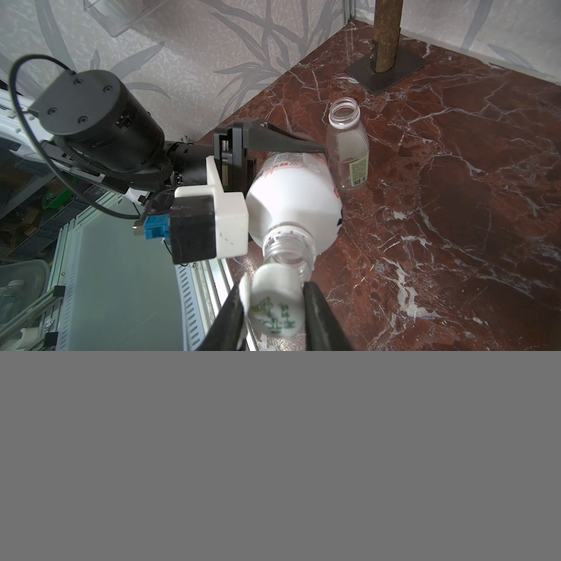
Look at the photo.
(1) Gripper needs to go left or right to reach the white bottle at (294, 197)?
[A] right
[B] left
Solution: A
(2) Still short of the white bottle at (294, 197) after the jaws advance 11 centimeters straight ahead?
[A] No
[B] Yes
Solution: A
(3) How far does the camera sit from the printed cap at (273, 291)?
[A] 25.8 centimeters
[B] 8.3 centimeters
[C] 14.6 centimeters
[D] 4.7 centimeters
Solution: B
